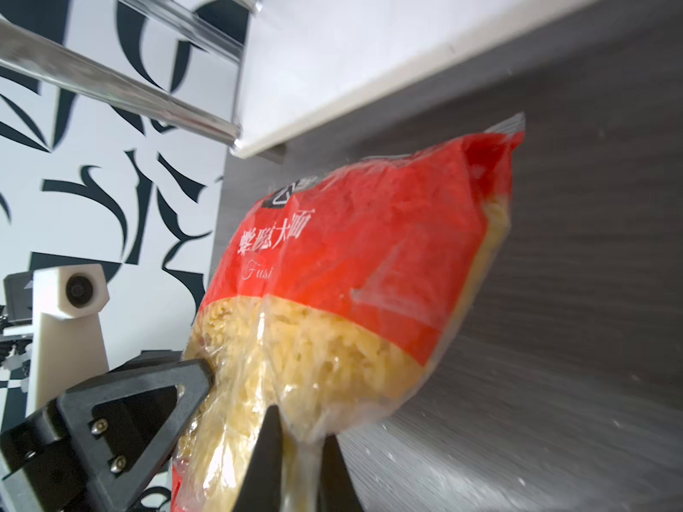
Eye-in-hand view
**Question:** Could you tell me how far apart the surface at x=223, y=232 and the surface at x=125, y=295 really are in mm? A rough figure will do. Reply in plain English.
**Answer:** Estimated: 236 mm.

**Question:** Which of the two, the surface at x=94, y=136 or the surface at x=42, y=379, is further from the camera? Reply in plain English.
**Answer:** The surface at x=94, y=136 is more distant.

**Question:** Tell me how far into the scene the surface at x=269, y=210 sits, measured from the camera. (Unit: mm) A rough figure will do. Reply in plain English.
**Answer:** Looks like 165 mm.

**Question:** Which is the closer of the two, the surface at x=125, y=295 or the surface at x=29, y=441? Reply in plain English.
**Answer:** Looks like the surface at x=29, y=441.

